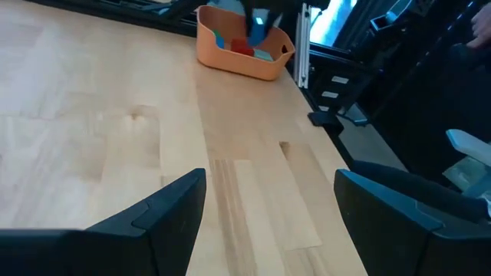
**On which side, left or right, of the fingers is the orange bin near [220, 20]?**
Left

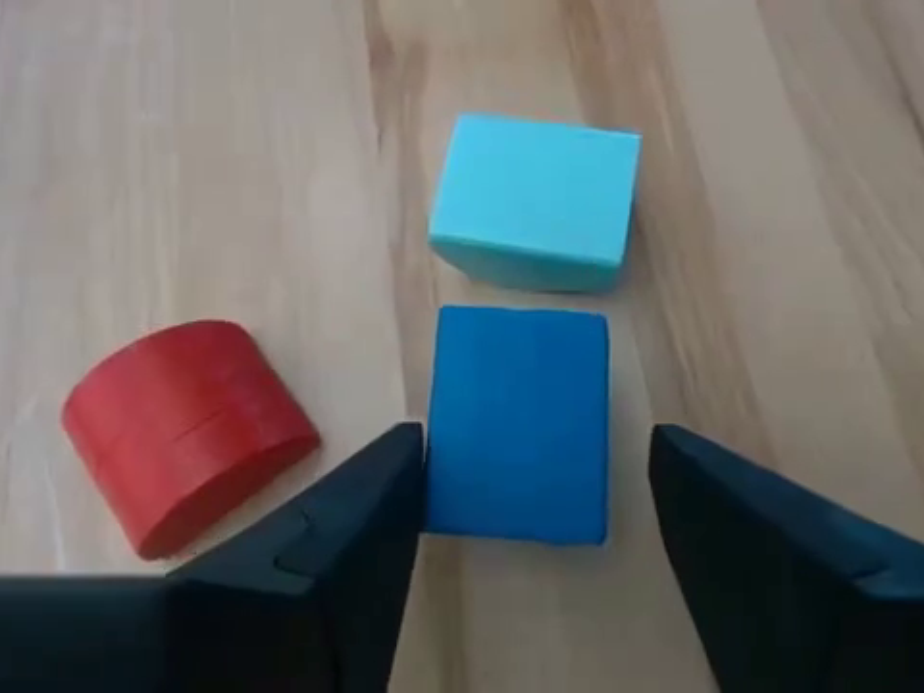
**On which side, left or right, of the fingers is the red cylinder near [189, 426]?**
Left

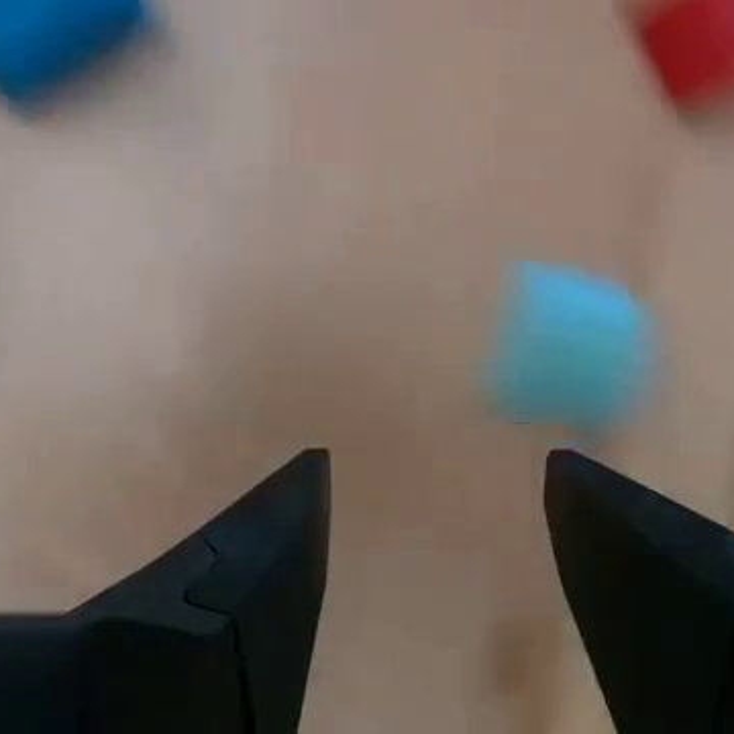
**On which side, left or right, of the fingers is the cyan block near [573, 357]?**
Right

